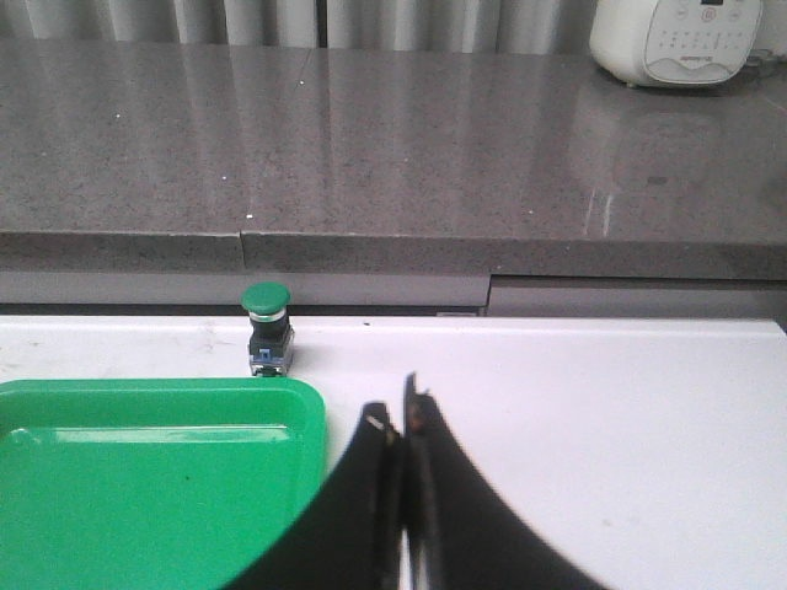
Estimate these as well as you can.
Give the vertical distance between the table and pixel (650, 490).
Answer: 0.0 in
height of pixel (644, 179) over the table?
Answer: 3.5 in
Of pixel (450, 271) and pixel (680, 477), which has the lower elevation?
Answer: Pixel (680, 477)
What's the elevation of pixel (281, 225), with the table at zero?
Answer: 3.6 in
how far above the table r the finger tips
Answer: 10.6 in
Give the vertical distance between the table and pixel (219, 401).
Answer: 0.9 in
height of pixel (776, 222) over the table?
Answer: 3.5 in
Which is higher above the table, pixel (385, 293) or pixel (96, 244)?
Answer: Pixel (96, 244)
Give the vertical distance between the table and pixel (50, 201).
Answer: 3.7 in
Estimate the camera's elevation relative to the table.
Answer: 14.2 in
